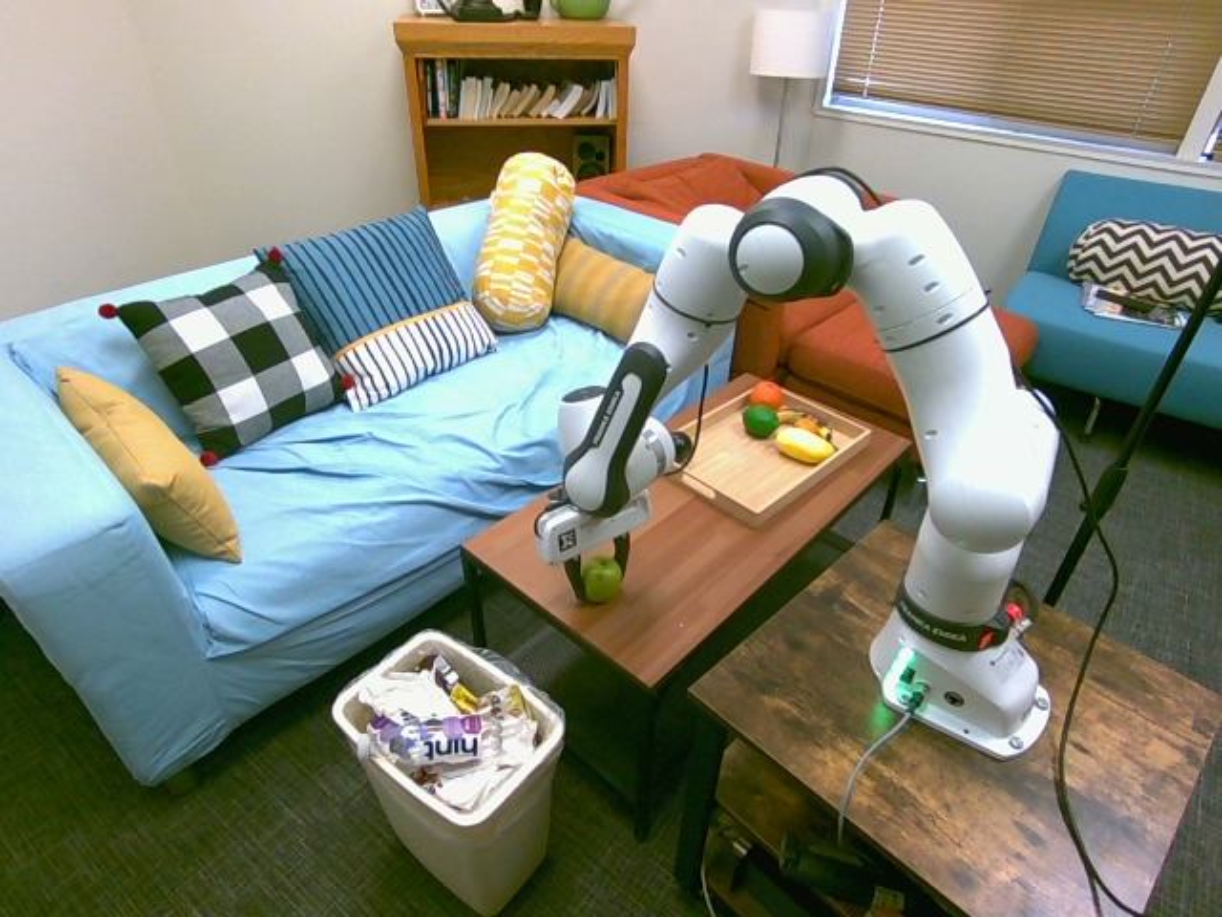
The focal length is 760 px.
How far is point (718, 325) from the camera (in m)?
0.900
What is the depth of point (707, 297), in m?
0.871
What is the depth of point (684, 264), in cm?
86.9
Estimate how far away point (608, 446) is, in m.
0.963
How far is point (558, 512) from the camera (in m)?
1.140
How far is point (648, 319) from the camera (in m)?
0.920
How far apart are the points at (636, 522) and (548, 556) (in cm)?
16.5
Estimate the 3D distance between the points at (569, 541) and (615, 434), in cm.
26.3
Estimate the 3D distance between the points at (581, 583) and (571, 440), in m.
0.253
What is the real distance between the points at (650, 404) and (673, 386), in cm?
3.6
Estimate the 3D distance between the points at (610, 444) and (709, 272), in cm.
24.5
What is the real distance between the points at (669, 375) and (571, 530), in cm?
34.4
